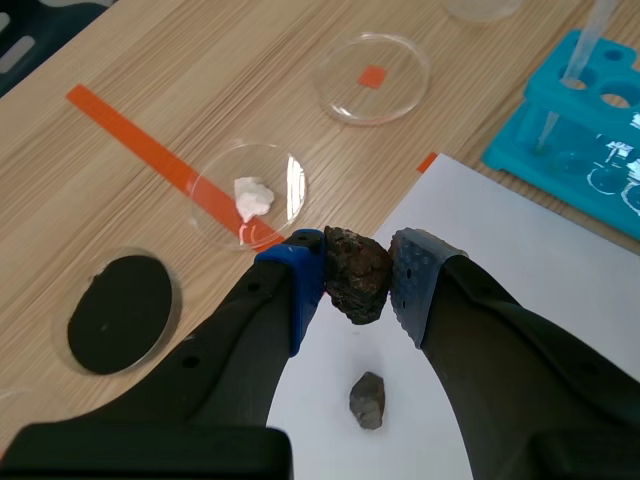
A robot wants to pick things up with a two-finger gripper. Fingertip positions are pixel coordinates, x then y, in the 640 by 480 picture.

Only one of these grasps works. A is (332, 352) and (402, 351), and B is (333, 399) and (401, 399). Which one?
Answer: B

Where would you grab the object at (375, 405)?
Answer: [[331, 398], [403, 401]]

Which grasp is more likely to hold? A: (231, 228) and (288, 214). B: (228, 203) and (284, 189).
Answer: B

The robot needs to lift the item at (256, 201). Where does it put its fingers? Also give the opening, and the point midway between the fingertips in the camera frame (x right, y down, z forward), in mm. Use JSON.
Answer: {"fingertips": [[225, 219], [284, 183]], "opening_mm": 49, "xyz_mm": [-49, -33, 283]}

